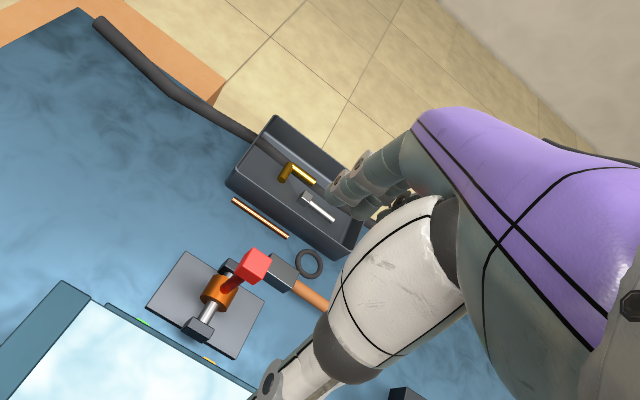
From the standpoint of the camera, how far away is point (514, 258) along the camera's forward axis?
6.4 centimetres

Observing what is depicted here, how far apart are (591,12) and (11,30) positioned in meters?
4.292

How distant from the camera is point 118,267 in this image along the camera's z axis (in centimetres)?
56.3

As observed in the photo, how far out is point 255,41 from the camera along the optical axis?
227.6 centimetres

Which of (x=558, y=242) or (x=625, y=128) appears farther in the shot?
(x=625, y=128)

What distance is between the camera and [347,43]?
2.772 metres

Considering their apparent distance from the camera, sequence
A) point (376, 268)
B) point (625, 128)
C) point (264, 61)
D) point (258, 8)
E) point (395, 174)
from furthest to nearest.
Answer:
point (625, 128), point (258, 8), point (264, 61), point (395, 174), point (376, 268)

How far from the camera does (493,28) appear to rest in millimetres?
3949

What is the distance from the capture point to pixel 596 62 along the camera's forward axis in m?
3.848

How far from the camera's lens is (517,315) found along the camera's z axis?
0.203 feet

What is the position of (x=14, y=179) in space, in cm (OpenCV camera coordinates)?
(-41.7, -2.8, 54.3)

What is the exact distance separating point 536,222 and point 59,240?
0.615 m

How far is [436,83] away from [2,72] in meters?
3.055

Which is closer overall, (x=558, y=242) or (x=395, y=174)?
(x=558, y=242)

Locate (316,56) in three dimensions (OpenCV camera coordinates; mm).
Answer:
(-22, -907, 2517)

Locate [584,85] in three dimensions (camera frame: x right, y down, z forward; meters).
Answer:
(2.677, -1.159, 4.030)

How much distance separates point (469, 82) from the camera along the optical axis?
3535 mm

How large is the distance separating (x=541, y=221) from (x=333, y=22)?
9.857ft

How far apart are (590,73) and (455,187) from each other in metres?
4.828

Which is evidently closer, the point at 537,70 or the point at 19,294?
the point at 19,294

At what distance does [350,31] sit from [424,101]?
74.5cm

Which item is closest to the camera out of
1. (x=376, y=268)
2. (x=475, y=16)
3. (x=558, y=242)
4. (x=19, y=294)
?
(x=558, y=242)

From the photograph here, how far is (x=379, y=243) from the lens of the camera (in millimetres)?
94
